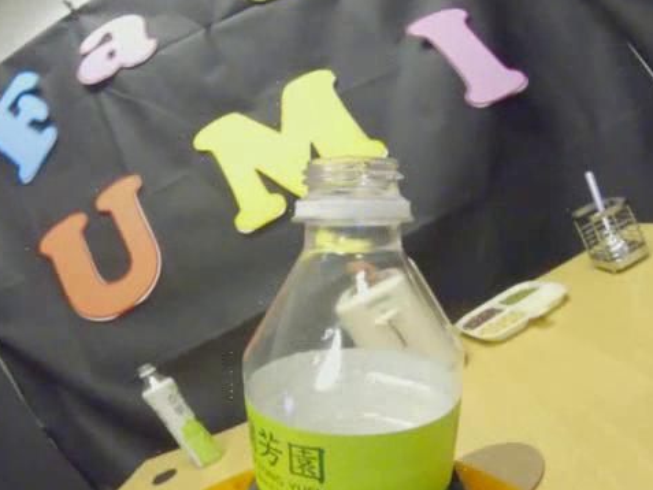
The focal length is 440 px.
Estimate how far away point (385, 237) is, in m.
0.12
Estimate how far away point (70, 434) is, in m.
0.85
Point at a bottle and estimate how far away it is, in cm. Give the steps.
Pixel: (352, 362)
Edges: (246, 392), (457, 408)
Span in pixels = sqrt((457 - 246)^2 + (408 - 392)^2) = 212 px
True span ≈ 5.6 cm
Distance from the camera = focal length * true span / span in pixels = 440 * 5.6 / 212 = 11.6 cm
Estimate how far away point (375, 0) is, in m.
0.79
